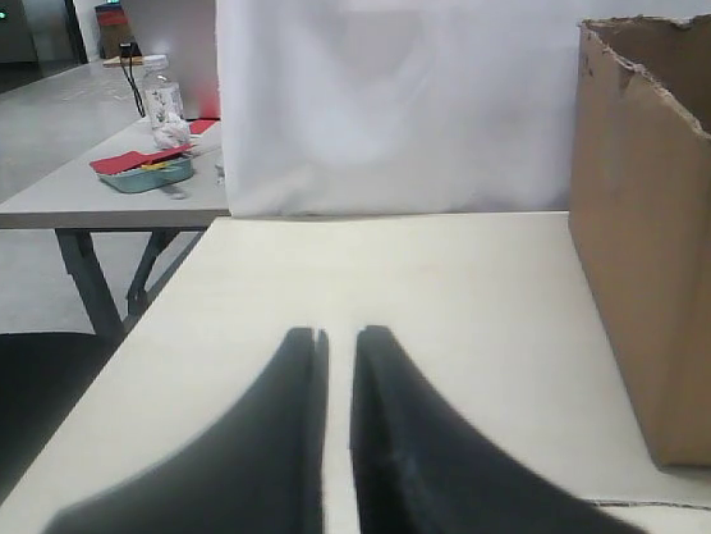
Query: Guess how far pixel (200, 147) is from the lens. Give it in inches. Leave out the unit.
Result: 39.6
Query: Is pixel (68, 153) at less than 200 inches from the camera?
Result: yes
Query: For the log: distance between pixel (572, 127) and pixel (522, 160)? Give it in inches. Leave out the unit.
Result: 2.3
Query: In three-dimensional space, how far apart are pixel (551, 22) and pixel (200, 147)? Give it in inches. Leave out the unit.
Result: 23.8
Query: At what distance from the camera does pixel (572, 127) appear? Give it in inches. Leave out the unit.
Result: 25.0
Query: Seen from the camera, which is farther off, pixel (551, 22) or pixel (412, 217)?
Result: pixel (412, 217)
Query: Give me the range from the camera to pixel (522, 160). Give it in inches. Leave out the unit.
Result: 25.8
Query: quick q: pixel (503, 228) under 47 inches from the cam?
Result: yes
